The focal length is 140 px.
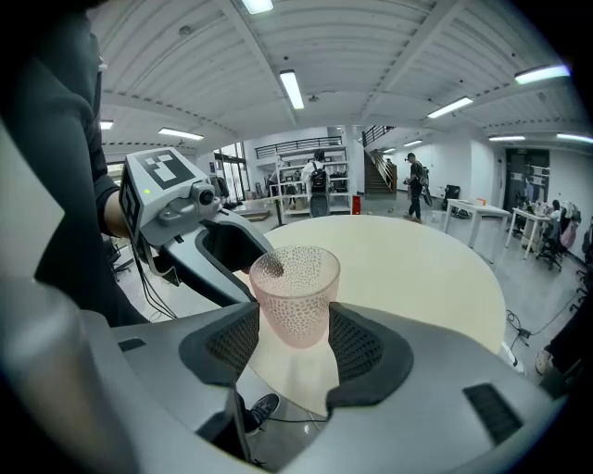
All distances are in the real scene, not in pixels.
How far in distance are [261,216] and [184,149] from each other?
3553mm

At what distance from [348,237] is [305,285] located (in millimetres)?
514

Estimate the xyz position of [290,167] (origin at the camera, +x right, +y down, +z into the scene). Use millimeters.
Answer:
(-91, -1881, 3714)

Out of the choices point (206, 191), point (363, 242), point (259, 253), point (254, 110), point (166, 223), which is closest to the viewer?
point (166, 223)

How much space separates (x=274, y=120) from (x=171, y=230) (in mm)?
4642

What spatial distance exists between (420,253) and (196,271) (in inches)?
24.50

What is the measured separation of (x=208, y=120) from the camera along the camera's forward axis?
2.588 metres

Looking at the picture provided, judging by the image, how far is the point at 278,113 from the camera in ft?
9.732

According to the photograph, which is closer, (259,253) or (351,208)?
(259,253)

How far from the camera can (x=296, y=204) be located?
4249 millimetres

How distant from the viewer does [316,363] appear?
0.171 m

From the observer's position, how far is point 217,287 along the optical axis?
0.106 metres

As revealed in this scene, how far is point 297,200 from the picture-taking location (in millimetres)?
4184

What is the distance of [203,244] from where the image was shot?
133 millimetres

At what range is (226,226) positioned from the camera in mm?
173

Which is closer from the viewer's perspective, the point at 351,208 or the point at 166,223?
the point at 166,223

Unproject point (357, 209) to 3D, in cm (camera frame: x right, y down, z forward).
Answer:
(176.3, -67.3, 366.3)

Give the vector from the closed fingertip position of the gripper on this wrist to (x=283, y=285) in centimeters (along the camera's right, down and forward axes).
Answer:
(-0.5, 0.4, 4.2)

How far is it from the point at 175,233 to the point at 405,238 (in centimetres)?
73.1

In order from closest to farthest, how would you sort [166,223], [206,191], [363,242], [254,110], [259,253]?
[166,223]
[206,191]
[259,253]
[363,242]
[254,110]

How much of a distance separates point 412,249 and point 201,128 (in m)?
4.592

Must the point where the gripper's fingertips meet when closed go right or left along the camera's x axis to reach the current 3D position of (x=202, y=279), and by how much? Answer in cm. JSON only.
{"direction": "left", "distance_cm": 7.1}

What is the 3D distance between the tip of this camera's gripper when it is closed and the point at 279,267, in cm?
4.4

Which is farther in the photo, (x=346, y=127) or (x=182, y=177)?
(x=346, y=127)

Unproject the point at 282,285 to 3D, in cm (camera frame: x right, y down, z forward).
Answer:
(-1.3, 5.7, 14.8)

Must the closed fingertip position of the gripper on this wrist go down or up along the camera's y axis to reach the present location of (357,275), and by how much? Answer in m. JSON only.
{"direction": "down", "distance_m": 0.064}

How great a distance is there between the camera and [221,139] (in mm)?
3883
